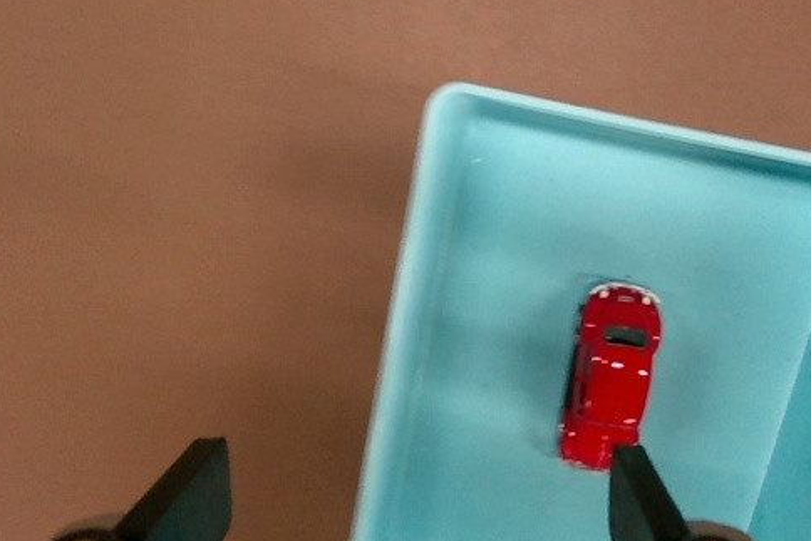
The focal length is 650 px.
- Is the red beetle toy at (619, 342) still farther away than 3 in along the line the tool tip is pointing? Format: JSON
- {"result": true}
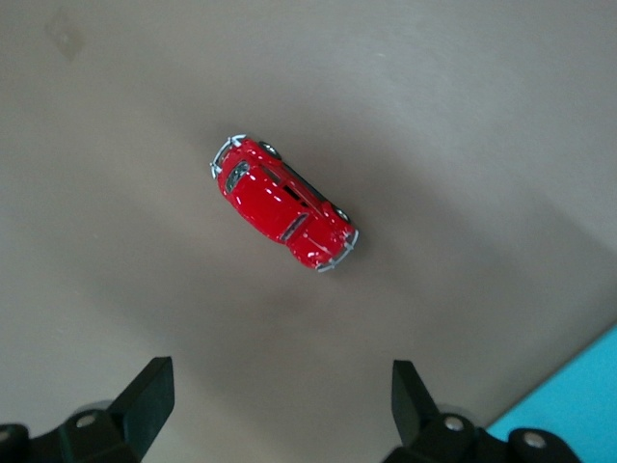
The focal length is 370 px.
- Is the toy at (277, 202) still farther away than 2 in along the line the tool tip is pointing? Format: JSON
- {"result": true}
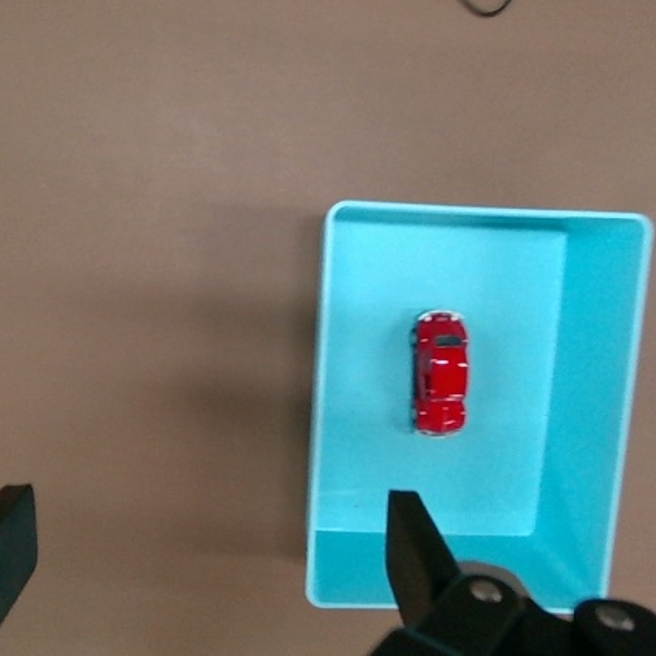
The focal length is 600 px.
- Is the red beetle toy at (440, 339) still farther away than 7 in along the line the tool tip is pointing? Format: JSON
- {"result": true}
